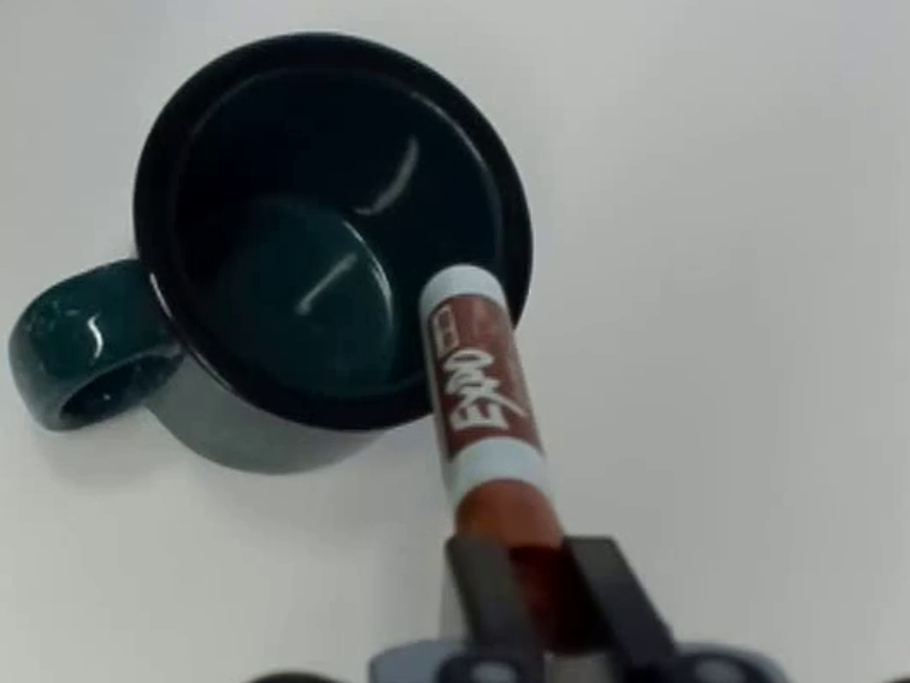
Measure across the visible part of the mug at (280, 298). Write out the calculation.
Real size ≈ 12.3 cm
Opposite edges: (182, 441), (436, 73)
Size in the image = sqrt((436 - 182)^2 + (441 - 73)^2) = 447 px
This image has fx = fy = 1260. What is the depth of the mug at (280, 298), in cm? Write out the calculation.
Distance = focal length * real size / size in the image = 1260 * 12.3 / 447 = 34.7 cm
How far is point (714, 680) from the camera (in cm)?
12.6
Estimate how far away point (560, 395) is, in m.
0.421
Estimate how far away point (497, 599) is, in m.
0.148
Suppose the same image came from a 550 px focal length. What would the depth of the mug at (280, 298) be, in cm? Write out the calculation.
Distance = focal length * real size / size in the image = 550 * 12.3 / 447 = 15.1 cm
